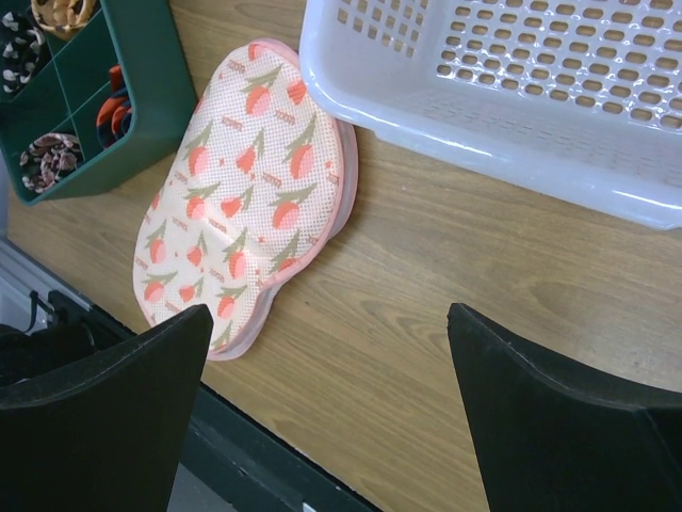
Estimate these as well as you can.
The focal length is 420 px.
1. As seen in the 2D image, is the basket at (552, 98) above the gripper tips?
Yes
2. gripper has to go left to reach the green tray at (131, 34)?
Yes
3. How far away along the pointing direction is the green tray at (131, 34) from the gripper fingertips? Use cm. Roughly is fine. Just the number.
30
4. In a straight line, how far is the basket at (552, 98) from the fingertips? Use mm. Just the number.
222
